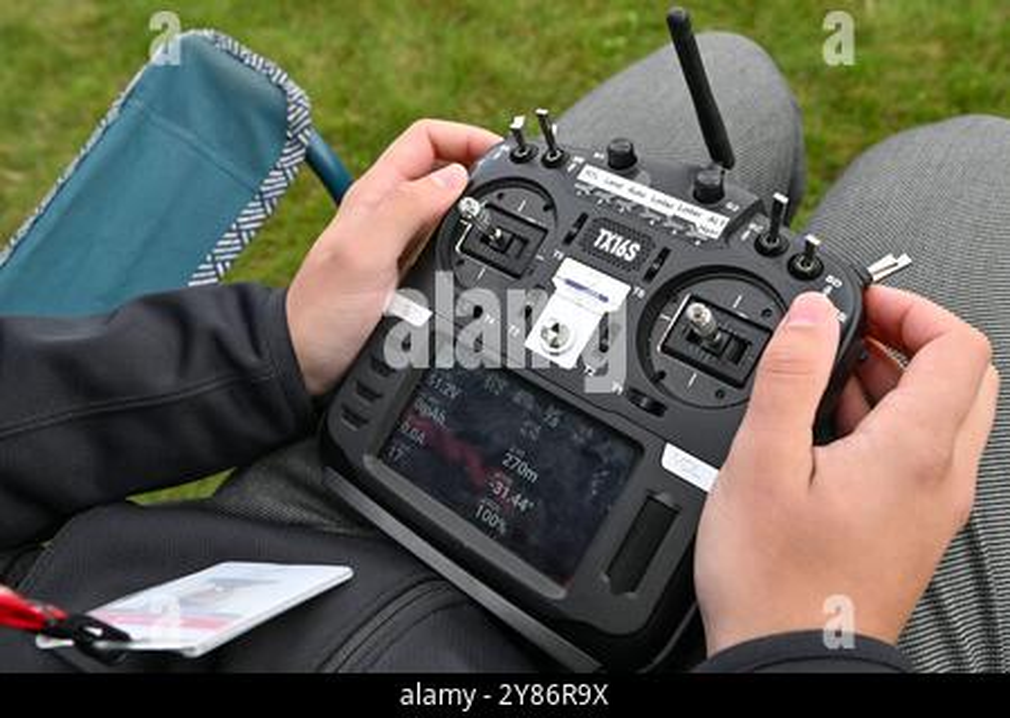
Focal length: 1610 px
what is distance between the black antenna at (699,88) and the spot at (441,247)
13.6 cm

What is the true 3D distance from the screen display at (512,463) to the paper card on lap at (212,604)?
13.9 cm

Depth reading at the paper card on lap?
63.8 cm

